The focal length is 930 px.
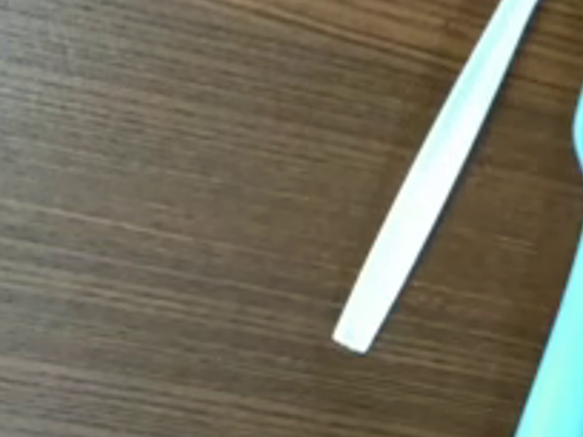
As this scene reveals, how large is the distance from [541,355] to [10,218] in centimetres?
13.1

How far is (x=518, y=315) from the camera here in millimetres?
226

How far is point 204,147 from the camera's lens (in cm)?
22.4

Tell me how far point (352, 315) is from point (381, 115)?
1.92 inches

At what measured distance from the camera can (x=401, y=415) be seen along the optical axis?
228mm

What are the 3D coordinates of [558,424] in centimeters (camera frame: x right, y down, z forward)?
(6.5, 5.0, 22.2)

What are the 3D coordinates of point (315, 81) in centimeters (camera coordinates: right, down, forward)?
(0.6, -3.3, 22.3)

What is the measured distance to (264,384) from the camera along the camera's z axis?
0.745 ft

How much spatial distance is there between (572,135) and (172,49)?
0.10 metres

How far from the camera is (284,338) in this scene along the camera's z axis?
22.6 centimetres

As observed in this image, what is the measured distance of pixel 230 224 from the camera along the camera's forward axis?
0.23m

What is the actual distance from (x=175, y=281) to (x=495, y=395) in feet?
0.27

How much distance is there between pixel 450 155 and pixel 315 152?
32mm

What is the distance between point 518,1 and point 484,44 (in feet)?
0.04

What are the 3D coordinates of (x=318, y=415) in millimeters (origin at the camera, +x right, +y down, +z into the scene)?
(7, 47, 228)

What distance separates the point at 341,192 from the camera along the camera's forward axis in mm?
224

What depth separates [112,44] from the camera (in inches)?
8.74

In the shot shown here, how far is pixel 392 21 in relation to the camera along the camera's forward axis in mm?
222
